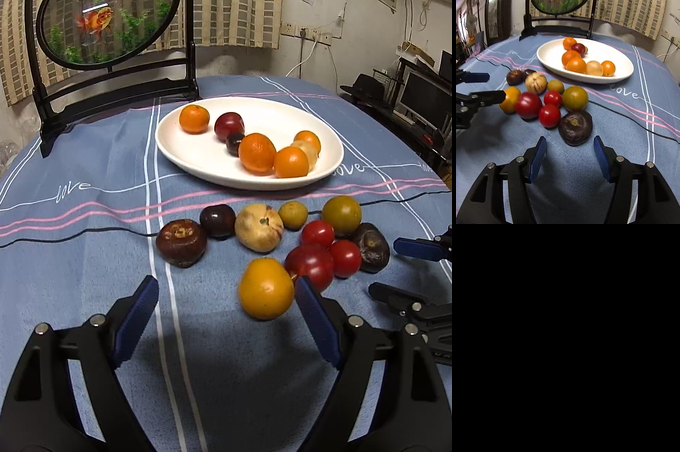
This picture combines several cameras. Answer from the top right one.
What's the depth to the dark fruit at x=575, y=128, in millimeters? roughly 127mm
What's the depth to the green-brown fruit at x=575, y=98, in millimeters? roughly 141mm
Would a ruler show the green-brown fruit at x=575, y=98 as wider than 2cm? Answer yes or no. yes
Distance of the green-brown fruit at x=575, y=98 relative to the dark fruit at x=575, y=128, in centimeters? roughly 3.9cm
